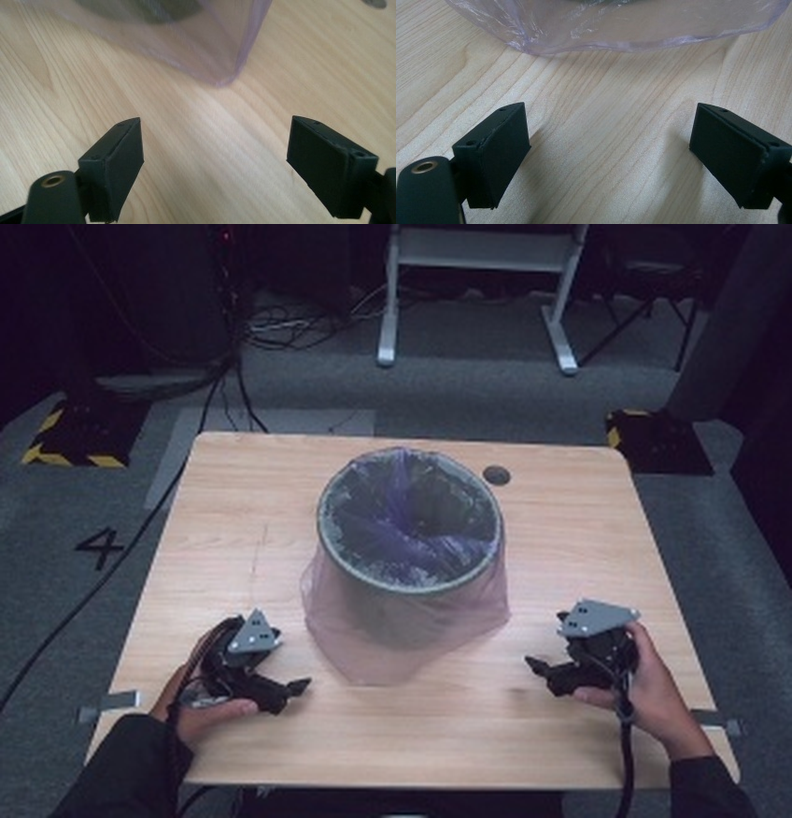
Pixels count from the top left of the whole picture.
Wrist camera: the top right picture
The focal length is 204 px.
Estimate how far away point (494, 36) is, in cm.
13.3
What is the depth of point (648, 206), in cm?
8.9
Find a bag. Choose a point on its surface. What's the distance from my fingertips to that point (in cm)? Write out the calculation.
Where the fingertips would meet: at (611, 125), depth ≈ 11.4 cm
Bag: at (616, 28), depth ≈ 13.7 cm
Ahead = object depth − fingertip depth = 13.7 − 11.4 = 2.3 cm
Right of the fingertips ≈ 0.5 cm
Down from the fingertips ≈ -6.4 cm
Distance = √(ahead² + right² + down²) = √(2.3² + 0.5² + (-6.4)²) = 6.8 cm
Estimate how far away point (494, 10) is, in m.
0.132
